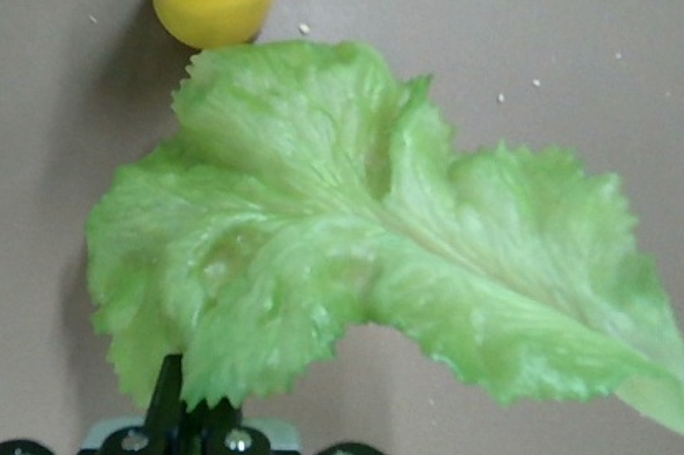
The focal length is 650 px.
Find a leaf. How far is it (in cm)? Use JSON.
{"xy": [377, 243], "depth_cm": 15.3}
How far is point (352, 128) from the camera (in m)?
0.17
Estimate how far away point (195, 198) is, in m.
0.17
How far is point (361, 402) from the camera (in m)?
0.23
